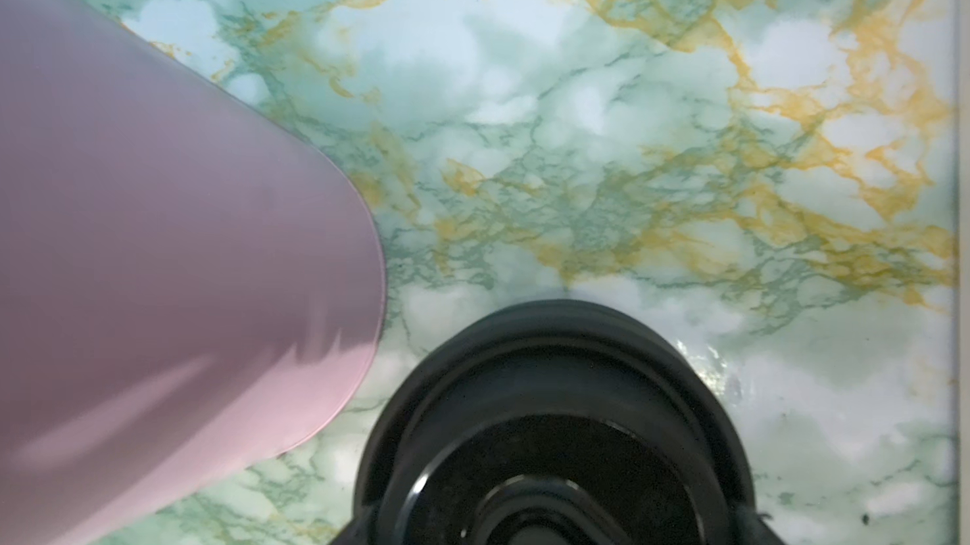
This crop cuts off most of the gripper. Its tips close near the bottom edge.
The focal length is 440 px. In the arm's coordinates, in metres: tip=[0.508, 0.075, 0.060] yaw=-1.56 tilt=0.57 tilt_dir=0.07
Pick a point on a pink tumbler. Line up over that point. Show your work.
Pink tumbler: at (135, 258)
Where the gripper would land: (542, 532)
Error right in the image ≈ -0.054 m
Error up in the image ≈ 0.049 m
Image right, in the arm's axes = (cos(yaw), sin(yaw)) = (cos(-1.56), sin(-1.56)) = (0.011, -1.000)
Image up, in the arm's axes = (-sin(yaw), cos(yaw)) = (1.000, 0.011)
Move = error right · image right + error up · image up = -0.054 · (0.011, -1.000) + 0.049 · (1.000, 0.011) = (0.048, 0.055) m
Target = tip + move = (0.508, 0.075) + (0.048, 0.055) = (0.556, 0.130) m
Length of the move = √(0.048² + 0.055²) = 0.073 m
Lined up already (within 0.02 m)? 0.073 ≥ 0.02, so no
